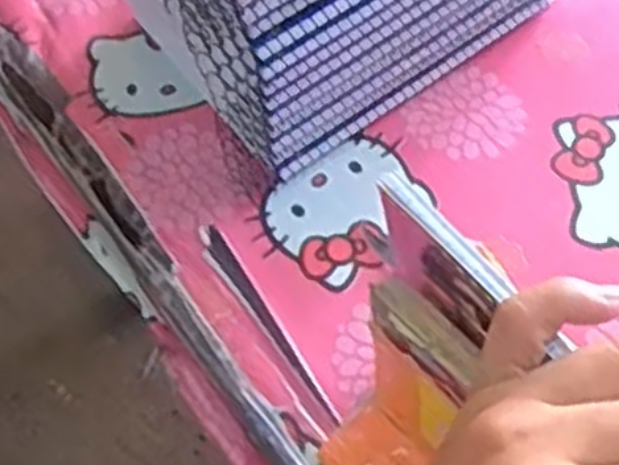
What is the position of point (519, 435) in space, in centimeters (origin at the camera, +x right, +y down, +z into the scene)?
(5.2, 4.9, 23.9)

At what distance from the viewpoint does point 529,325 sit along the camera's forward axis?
0.863ft

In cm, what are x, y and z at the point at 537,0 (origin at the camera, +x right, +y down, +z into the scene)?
(13.1, -13.2, 52.3)

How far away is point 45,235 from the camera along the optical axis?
1.74 metres

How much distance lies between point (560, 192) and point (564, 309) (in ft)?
0.74

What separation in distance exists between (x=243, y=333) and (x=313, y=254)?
0.05 metres

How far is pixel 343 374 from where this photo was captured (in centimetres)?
43.6

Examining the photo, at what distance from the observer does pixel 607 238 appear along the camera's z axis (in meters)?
0.46

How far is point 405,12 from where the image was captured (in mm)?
456

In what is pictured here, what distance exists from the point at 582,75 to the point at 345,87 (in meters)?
0.14

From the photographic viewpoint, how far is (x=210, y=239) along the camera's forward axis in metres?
0.48

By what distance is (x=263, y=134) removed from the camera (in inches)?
17.95

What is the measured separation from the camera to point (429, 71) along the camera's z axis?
51.0cm

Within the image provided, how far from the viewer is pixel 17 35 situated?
56.1cm

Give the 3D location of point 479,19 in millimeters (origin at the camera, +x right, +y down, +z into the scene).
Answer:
(93, -116, 501)

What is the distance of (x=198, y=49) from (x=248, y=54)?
27mm
